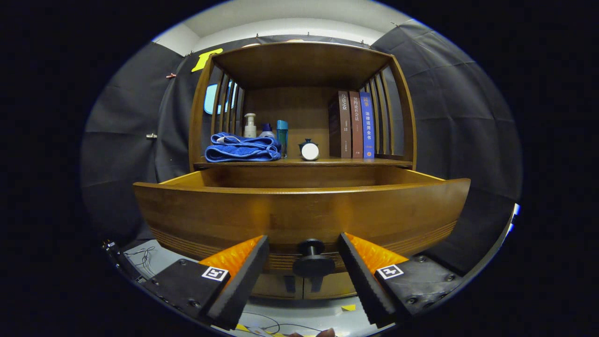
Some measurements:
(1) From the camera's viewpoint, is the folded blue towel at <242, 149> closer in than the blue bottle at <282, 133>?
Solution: Yes.
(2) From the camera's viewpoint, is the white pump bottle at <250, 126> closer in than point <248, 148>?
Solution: No.
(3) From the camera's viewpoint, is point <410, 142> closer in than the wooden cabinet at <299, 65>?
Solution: Yes.
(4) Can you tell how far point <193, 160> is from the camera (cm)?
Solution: 29.1cm.
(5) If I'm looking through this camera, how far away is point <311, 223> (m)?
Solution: 0.140m.
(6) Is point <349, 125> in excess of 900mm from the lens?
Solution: No.
